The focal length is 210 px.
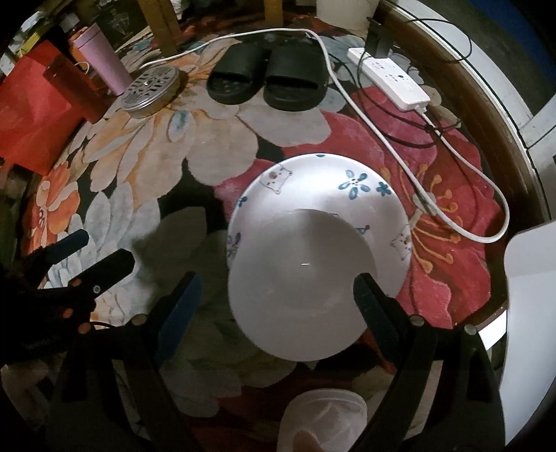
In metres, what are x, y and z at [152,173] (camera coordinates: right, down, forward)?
(-0.193, -0.077, 0.293)

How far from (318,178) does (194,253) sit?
0.178 metres

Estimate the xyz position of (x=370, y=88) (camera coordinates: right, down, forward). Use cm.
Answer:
(18.0, -25.0, 31.5)

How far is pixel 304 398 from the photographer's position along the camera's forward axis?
0.637ft

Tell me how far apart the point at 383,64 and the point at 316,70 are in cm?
16.7

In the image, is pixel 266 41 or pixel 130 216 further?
pixel 266 41

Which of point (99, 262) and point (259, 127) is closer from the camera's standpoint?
point (99, 262)

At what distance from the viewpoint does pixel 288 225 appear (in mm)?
164

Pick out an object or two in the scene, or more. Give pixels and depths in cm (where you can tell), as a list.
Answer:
- white cable [456, 228]
- plain white round plate [295, 288]: 16.2 cm

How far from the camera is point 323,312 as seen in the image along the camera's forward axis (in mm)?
153

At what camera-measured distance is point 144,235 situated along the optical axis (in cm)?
26.9

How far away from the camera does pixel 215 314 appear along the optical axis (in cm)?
23.9

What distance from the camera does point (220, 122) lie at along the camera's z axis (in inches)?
12.09

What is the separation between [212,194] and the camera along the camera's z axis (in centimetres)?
27.7

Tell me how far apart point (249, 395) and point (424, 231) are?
322 mm

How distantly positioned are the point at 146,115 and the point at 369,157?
0.406 meters

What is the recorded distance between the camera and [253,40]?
1.130ft

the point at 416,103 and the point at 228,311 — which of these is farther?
the point at 416,103
